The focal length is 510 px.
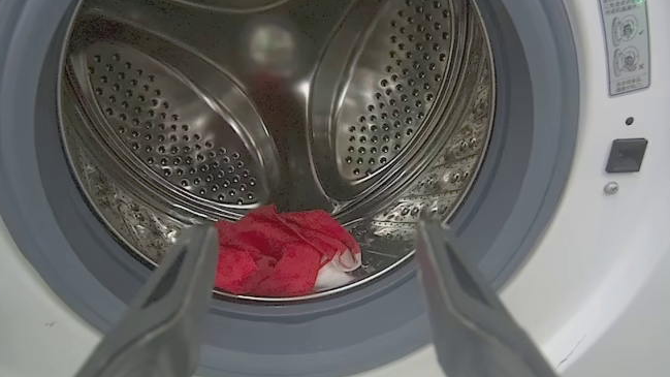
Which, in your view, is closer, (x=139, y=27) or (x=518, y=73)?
(x=518, y=73)

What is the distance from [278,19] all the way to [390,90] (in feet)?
0.562

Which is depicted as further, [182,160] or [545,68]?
[182,160]

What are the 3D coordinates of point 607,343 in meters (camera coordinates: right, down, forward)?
(0.197, 0.112, 0.366)

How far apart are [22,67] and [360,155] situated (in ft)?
1.637

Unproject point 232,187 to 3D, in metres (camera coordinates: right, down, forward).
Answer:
(-0.144, 0.000, 0.714)

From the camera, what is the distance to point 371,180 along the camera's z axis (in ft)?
2.394

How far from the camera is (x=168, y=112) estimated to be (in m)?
0.657

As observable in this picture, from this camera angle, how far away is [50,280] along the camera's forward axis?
30.7 cm

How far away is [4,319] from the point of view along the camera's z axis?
1.040 ft

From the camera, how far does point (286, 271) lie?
0.467m

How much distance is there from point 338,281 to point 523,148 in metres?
0.224

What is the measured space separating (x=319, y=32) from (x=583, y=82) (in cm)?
39.1

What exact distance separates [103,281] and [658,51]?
1.186ft

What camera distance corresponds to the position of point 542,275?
35.8 cm

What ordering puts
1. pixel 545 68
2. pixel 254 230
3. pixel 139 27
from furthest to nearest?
pixel 139 27 → pixel 254 230 → pixel 545 68

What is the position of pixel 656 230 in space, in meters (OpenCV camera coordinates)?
(0.211, 0.028, 0.336)

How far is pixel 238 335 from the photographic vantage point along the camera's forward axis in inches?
14.79

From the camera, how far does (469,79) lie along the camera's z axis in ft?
2.152

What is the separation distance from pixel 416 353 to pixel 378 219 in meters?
0.329

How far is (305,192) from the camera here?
2.383 ft

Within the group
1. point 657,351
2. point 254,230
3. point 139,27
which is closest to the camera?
point 657,351

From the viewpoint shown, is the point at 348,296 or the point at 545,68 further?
the point at 348,296
